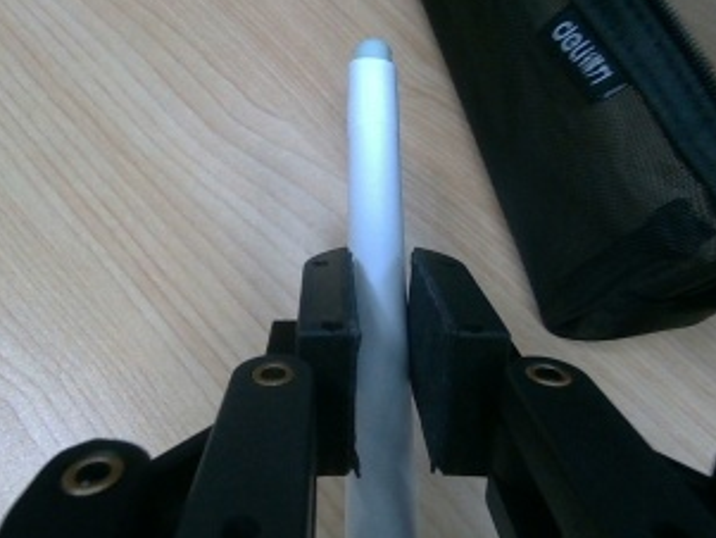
Point column 115, row 384 lies at roughly 137 millimeters from the camera.
The distance from the camera to the pen at column 377, row 186 is 113 millimeters.
Depth-wise, point column 103, row 389 exceeds the pencil case at column 636, row 141 by 22 millimeters.
Of point column 258, row 105 and point column 610, row 410, the one farther from the camera is point column 258, row 105.
